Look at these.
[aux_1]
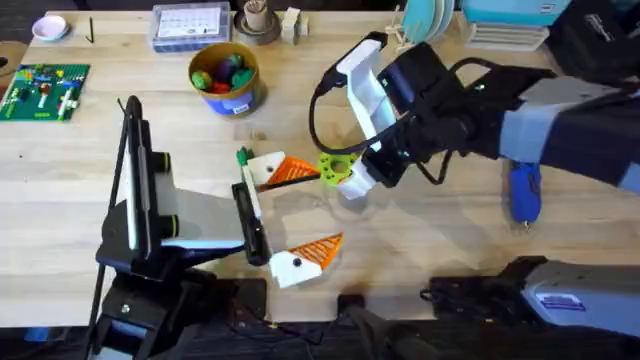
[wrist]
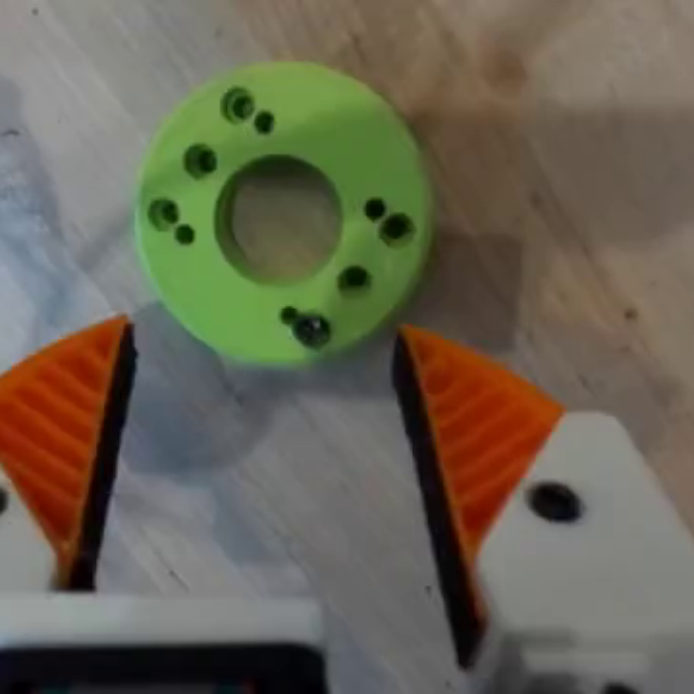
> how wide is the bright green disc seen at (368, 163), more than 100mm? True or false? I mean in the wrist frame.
false
